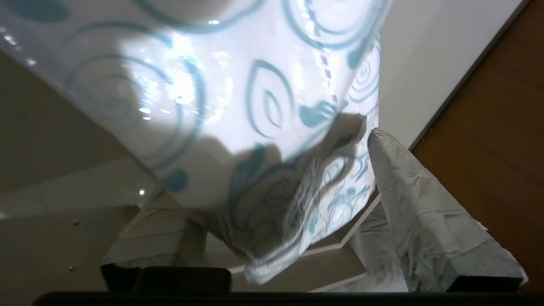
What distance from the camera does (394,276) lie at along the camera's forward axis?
0.970 meters

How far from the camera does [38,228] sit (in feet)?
1.086

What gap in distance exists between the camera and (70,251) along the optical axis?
0.331 m

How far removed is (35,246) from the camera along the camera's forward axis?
31.9 cm

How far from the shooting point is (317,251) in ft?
1.509
